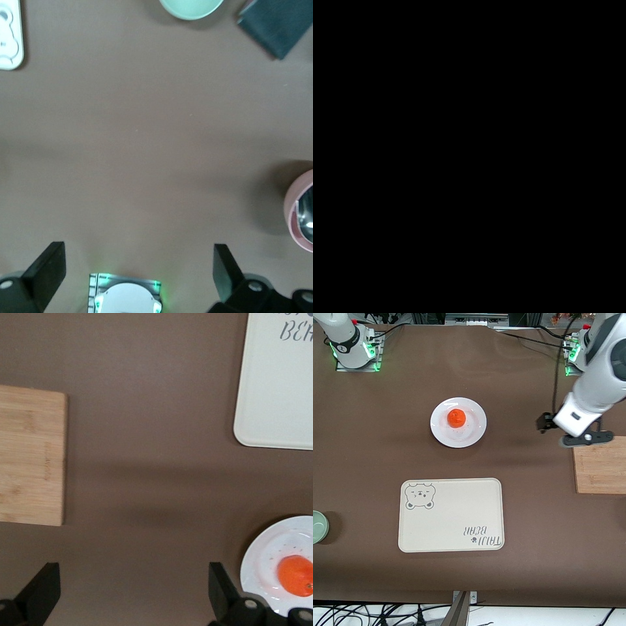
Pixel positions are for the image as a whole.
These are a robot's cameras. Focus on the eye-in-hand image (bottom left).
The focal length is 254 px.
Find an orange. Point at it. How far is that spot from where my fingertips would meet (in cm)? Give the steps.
Where the fingertips would meet: pixel (135, 567), depth: about 16.4 cm
Orange: pixel (299, 576), depth: about 46.5 cm
Ahead = object depth - fingertip depth = 46.5 - 16.4 = 30.1 cm
Right of the fingertips: about 28.6 cm
Down from the fingertips: about 13.1 cm
Distance = sqrt(ahead^2 + right^2 + down^2) = sqrt(30.1^2 + 28.6^2 + 13.1^2) = 43.5 cm
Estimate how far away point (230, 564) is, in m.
0.515
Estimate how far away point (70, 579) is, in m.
0.505
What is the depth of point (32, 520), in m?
0.459
